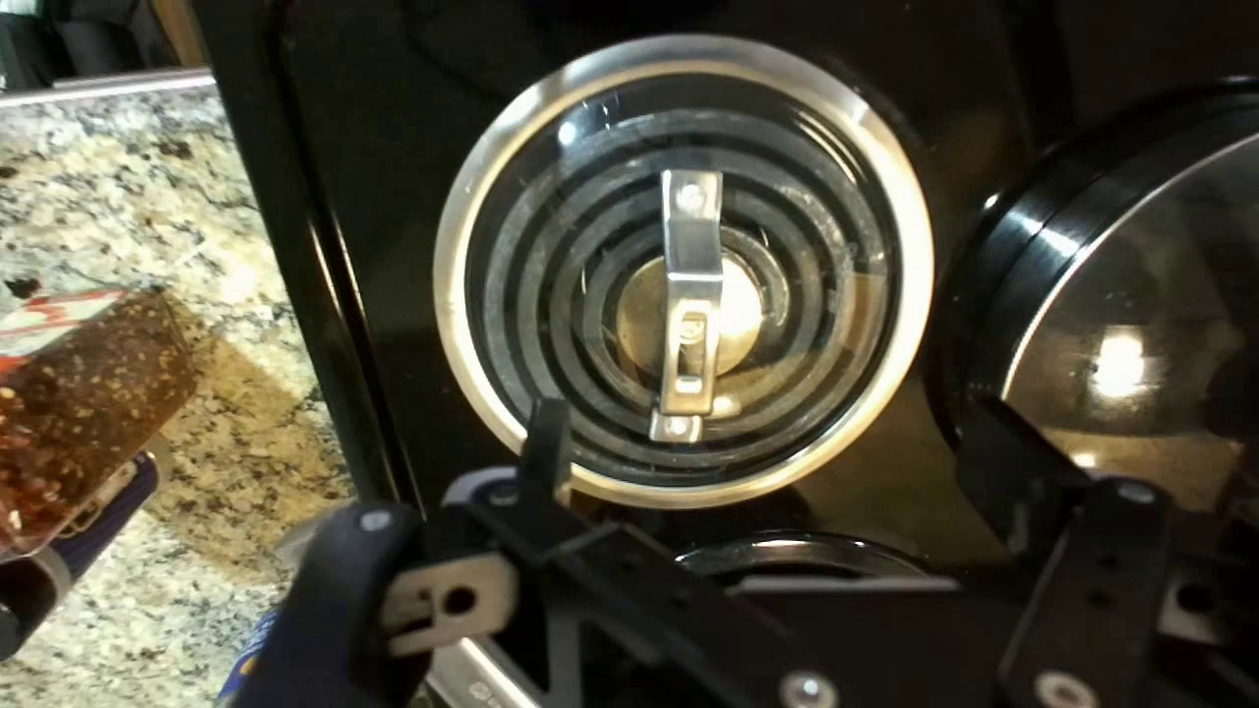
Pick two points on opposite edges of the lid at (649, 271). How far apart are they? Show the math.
True span ≈ 17.9 cm
Opposite edges: (435, 271), (931, 271)
Span in the image = 931 - 435 = 496 px
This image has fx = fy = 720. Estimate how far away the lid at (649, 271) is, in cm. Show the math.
Depth = focal length · true span / span in the image = 720 · 17.9 / 496 = 26.0 cm
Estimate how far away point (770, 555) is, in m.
0.331
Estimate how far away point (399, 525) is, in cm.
10.6
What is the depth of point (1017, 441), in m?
0.139
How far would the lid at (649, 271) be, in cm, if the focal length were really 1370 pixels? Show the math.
Depth = focal length · true span / span in the image = 1370 · 17.9 / 496 = 49.4 cm
